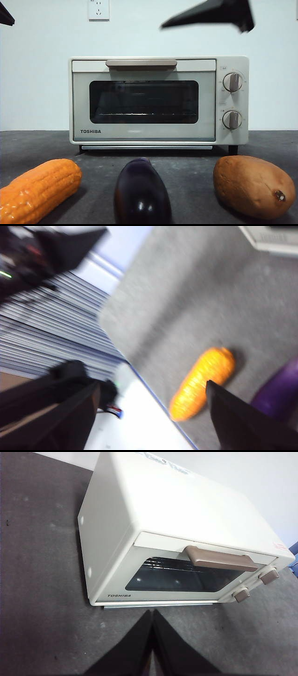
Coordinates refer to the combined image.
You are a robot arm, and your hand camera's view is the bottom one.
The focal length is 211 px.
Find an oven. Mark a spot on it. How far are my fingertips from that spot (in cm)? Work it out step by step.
Where the fingertips would meet: at (153, 615), depth: about 12.3 cm
Oven: at (177, 521), depth: about 27.2 cm
Ahead = object depth - fingertip depth = 27.2 - 12.3 = 14.9 cm
Right of the fingertips: about 3.1 cm
Down from the fingertips: about -8.4 cm
Distance = sqrt(ahead^2 + right^2 + down^2) = sqrt(14.9^2 + 3.1^2 + (-8.4)^2) = 17.4 cm
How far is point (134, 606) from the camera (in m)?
0.392
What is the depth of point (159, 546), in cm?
26.4
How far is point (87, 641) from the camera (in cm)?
33.1
